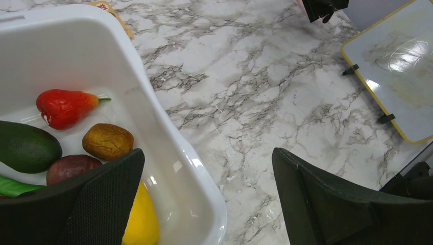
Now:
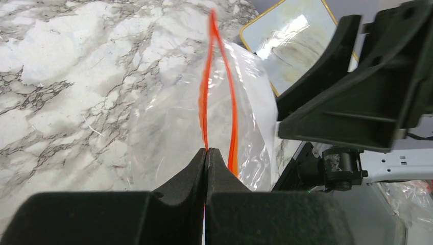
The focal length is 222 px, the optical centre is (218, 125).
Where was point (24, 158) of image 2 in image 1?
[177, 118]
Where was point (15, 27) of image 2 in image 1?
[182, 41]
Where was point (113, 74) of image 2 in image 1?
[234, 73]
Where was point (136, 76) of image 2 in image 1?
[250, 76]
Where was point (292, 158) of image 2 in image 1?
[399, 173]
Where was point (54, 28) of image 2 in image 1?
[201, 42]
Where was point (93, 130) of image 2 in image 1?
[217, 108]
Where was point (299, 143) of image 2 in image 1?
[410, 160]
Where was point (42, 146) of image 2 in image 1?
[187, 112]
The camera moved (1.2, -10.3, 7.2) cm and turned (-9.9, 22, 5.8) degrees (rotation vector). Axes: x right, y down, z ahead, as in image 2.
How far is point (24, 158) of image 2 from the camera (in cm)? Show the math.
In image 1: (177, 118)
Lens distortion: small
With the camera's turn undone = (177, 118) rotated by (9.9, -22, -5.8) degrees = (72, 84)
Disparity in y = 84 − 158 = -74 px
Pixels from centre = 84 − 125 = -41 px
Depth = (focal length × move down − pixels from centre × move ahead) / disparity = (222 × (-10.3) − (-41) × 7.2) / (-74) = (-2286.6 − (-295.2)) / (-74) = -1991.4 / (-74) = 26.9 cm
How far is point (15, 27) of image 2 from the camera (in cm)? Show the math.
In image 1: (182, 41)
Lens distortion: small
With the camera's turn undone = (182, 41) rotated by (9.9, -22, -5.8) degrees = (61, -16)
Disparity in x = 61 − 15 = 46 px
Pixels from centre = 61 − 218 = -157 px
Depth = (focal length × move right − pixels from centre × move ahead) / disparity = (222 × 1.2 − (-157) × 7.2) / 46 = (266.4 − (-1130.4)) / 46 = 1396.8 / 46 = 30.4 cm
